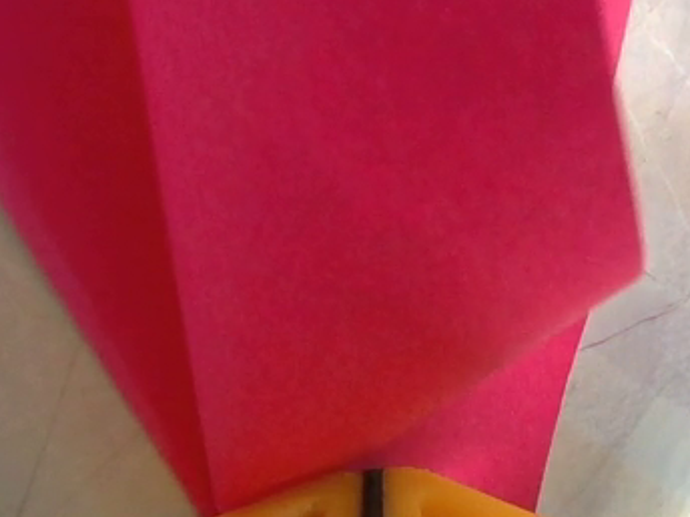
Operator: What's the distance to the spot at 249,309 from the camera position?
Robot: The depth is 7 centimeters.
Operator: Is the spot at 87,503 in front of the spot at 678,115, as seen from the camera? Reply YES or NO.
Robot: YES
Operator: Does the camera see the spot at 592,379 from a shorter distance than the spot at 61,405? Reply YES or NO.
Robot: NO
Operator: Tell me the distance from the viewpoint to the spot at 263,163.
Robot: The depth is 6 centimeters.
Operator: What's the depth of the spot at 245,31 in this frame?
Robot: Close to 6 centimeters.
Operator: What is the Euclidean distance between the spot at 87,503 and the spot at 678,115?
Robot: I get 9 centimeters.
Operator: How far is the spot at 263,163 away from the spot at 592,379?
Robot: 8 centimeters
